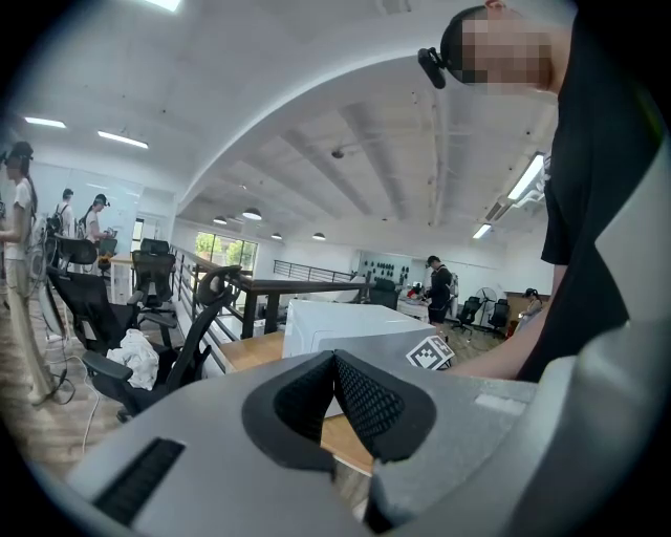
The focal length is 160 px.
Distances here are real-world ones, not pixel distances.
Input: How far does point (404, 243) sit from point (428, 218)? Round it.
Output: Roughly 123 cm.
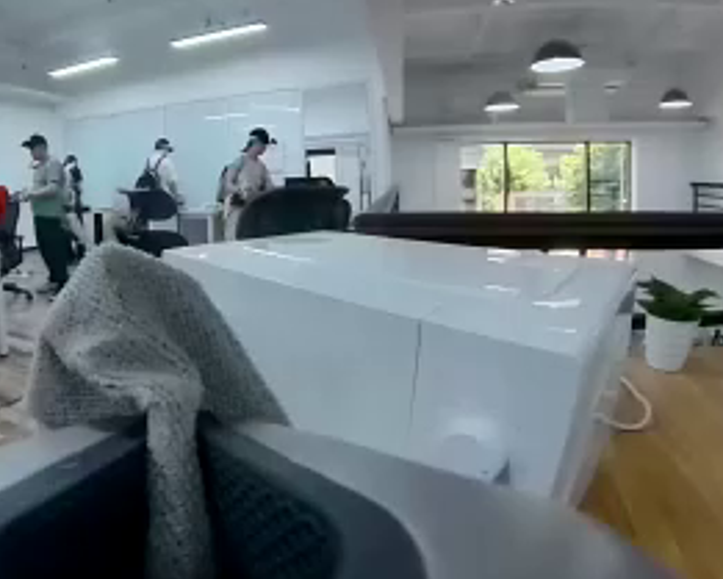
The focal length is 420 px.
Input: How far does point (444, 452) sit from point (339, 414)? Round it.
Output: Roughly 10 cm.
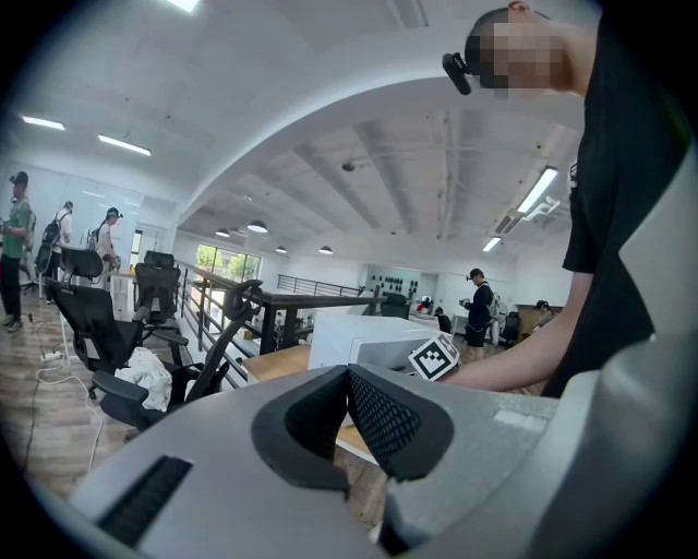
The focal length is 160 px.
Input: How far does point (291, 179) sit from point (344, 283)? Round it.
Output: Roughly 373 cm.
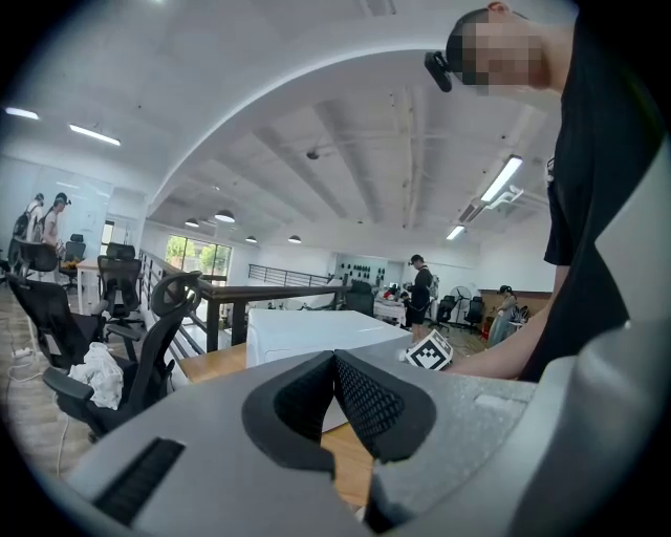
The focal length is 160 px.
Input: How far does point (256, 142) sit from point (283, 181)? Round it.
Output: Roughly 148 cm.
